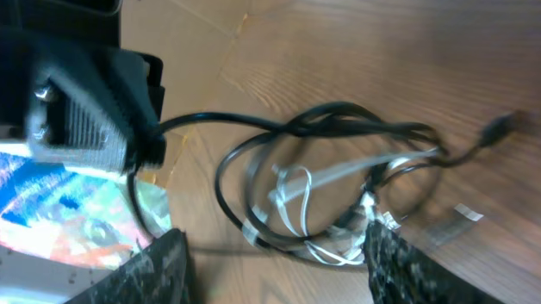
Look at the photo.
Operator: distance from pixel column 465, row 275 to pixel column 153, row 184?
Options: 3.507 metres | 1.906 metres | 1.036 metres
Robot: 1.036 metres
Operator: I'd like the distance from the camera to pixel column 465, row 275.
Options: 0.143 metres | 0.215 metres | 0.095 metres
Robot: 0.215 metres
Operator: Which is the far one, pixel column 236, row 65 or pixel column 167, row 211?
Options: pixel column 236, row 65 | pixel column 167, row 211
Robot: pixel column 167, row 211
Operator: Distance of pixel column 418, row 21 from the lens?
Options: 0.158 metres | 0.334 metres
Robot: 0.334 metres
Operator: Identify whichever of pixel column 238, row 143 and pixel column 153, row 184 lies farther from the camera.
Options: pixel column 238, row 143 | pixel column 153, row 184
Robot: pixel column 153, row 184
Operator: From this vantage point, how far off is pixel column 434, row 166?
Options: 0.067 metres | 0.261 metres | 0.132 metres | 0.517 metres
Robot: 0.261 metres
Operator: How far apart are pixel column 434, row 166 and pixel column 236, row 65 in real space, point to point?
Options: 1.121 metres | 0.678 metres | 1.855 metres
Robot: 0.678 metres
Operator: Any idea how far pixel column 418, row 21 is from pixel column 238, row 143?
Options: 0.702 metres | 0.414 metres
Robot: 0.414 metres
